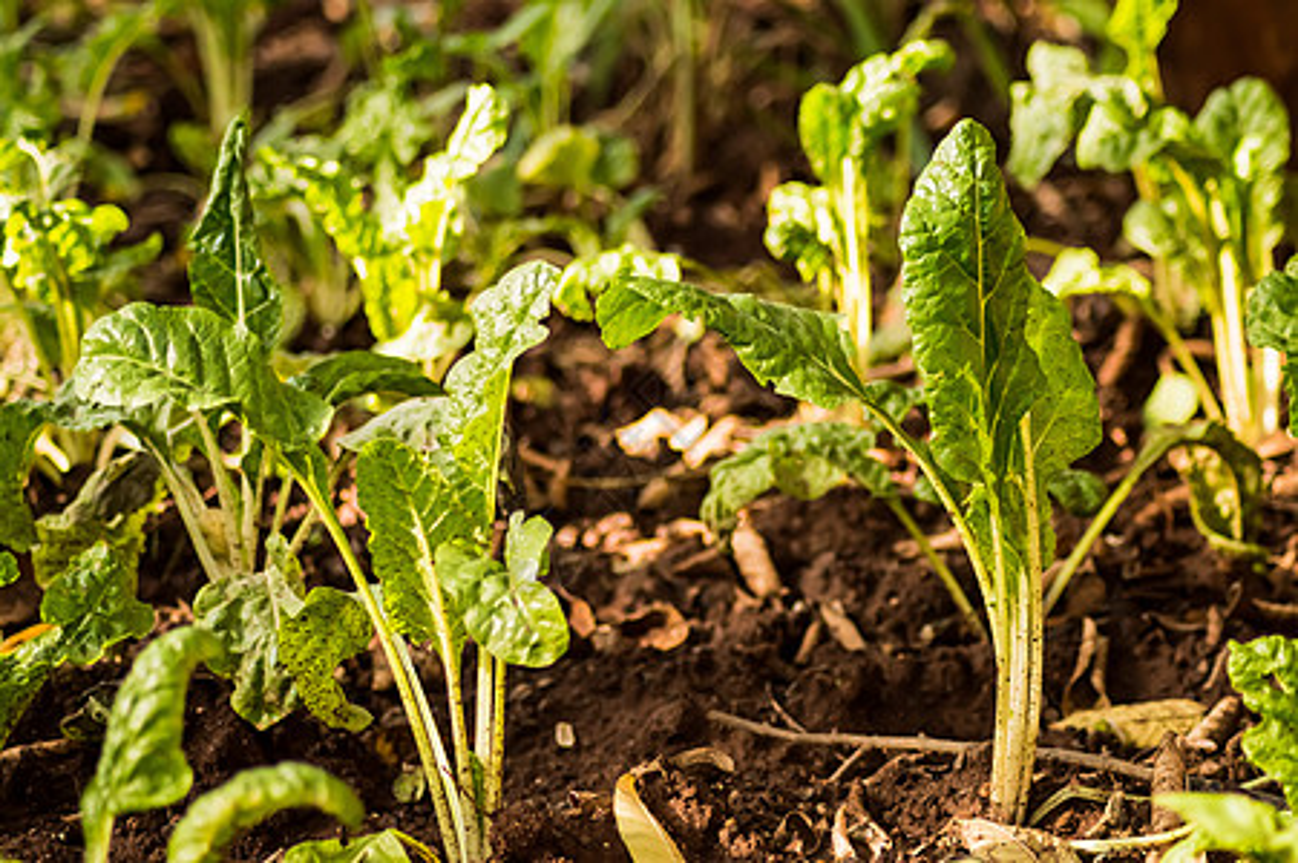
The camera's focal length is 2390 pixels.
Compute the real length of the pale green stem at 1020,654. Don't use digits.
Five inches.
The pale green stem at 1020,654 from the crinkled leaf at 988,346, distance? Don't use digits.
Three inches.
Could a parallel gripper set to 1.1 inches close around the dried leaf fragment at 1138,720? Return a boolean.
True
The dried leaf fragment at 1138,720, length end to end? Don't use digits.
Two inches.
How long is the crinkled leaf at 988,346 physically? Don't use digits.
Five inches.
